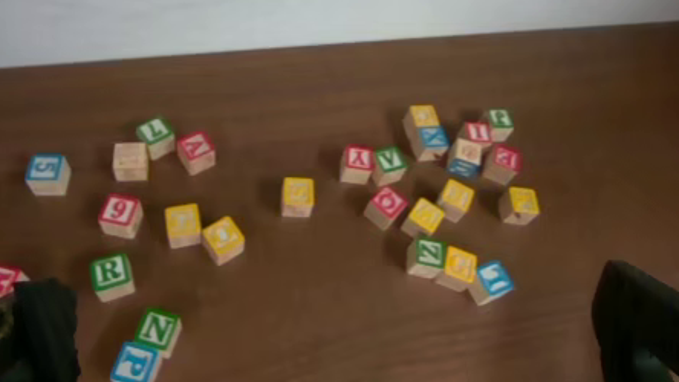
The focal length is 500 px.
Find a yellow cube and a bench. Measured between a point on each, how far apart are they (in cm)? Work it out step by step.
Yellow cube: at (184, 225), depth ≈ 47.6 cm
Bench: at (334, 318), depth ≈ 47.6 cm
Difference across the image ≈ 16.9 cm
Depth difference = 47.6 - 47.6 = 0.0 cm
Total distance = √(difference across the image² + depth difference²) = √(16.9² + 0.0²) = 16.9 cm
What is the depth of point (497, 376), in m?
0.468
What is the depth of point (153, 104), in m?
0.591
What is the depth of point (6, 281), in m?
0.421
